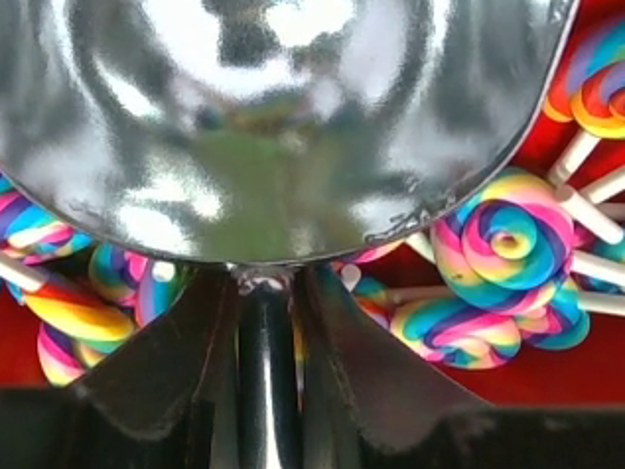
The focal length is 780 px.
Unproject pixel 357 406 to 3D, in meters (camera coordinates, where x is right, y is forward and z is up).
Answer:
(0.004, 0.076, -0.016)

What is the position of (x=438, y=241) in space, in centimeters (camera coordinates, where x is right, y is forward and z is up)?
(2.2, 13.7, -0.1)

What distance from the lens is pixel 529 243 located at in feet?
0.44

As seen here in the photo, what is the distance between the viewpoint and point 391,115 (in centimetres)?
8.8

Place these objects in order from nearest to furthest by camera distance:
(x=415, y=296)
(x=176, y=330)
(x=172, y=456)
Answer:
(x=172, y=456)
(x=176, y=330)
(x=415, y=296)

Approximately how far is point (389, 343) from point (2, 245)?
0.07 m

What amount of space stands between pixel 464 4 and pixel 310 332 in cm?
4.9

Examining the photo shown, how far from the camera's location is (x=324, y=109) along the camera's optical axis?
0.283ft

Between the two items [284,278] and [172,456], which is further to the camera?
[284,278]

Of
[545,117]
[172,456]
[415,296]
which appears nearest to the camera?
[172,456]

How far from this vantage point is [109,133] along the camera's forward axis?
0.282 ft

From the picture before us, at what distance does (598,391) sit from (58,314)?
10.3cm

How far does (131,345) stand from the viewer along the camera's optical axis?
95 millimetres

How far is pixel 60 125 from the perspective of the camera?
0.09 m

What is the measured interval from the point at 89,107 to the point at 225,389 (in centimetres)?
3.7

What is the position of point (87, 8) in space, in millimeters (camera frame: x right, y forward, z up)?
(-23, 77, 23)

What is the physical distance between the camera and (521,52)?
0.273ft

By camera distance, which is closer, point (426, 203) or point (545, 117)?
point (426, 203)

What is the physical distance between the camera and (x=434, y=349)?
0.16 metres

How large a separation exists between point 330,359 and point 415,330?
0.06 metres

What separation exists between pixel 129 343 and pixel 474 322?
0.07m

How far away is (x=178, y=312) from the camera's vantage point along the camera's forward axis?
10.7cm

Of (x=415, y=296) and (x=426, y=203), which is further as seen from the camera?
(x=415, y=296)
